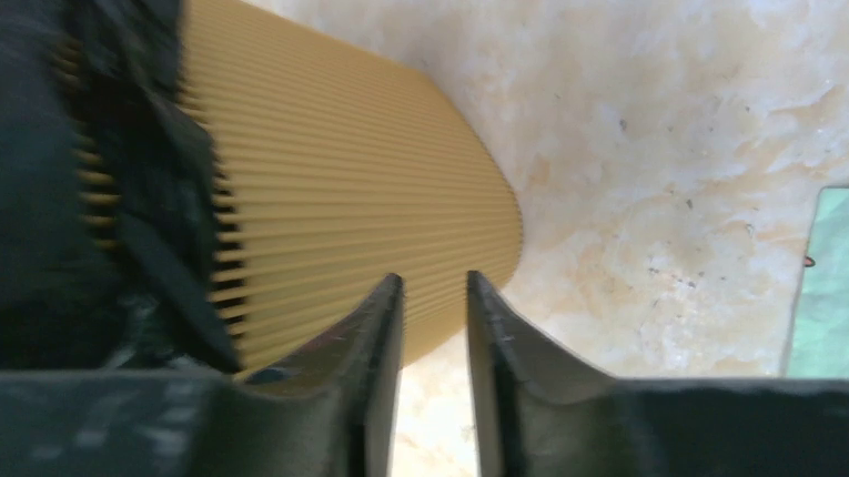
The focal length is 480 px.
Q: Where is the trash bag @ (69, 300) left-right relative to the gripper fingers, and how far? Use a full sentence.
A: Laterally, the trash bag @ (69, 300) lies away from the gripper tips by 8.2 cm to the left.
